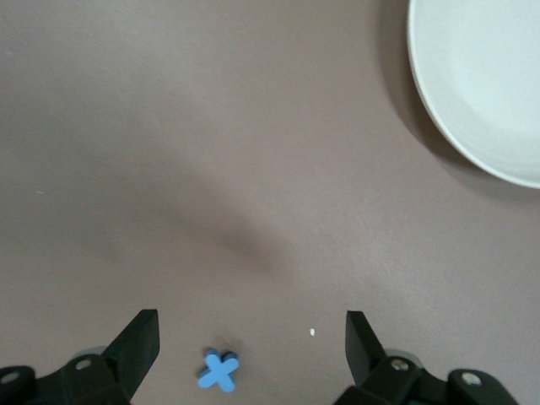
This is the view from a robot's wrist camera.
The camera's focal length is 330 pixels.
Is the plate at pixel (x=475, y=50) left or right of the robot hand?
right
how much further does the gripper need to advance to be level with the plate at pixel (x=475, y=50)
6.7cm
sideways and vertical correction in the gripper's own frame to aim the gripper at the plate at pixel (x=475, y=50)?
right by 14.6cm, up by 16.1cm
